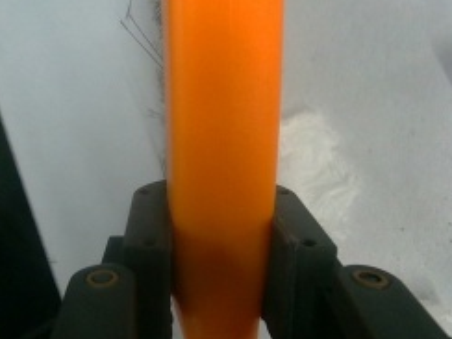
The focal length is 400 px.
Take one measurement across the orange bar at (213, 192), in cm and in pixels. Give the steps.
True size: about 2.3 cm
Endpoints: (167, 192), (275, 192)
Apparent size = 275 - 167 = 108 px
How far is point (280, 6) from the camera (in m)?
0.08
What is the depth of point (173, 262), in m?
0.09
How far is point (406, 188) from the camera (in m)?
0.15
